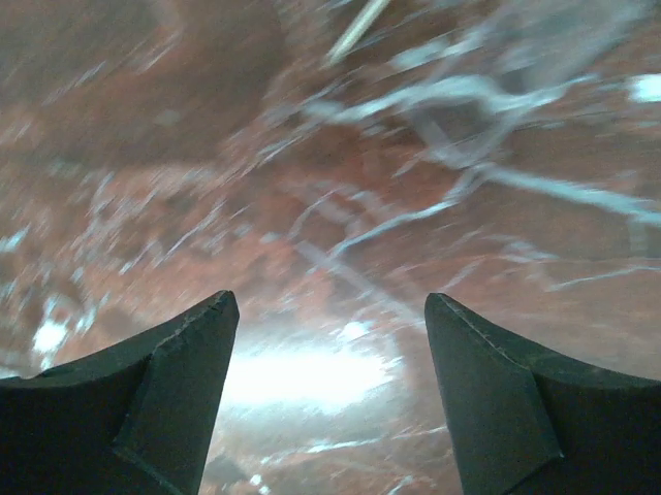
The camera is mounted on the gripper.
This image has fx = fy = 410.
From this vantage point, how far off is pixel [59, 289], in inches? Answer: About 8.5 in.
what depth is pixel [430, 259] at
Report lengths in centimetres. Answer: About 20.2 cm.
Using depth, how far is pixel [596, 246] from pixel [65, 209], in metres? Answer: About 0.265 m.
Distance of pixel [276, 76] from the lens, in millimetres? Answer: About 181 mm.
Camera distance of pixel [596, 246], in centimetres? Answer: About 19.6 cm.
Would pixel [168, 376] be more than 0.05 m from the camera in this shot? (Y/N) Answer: Y.
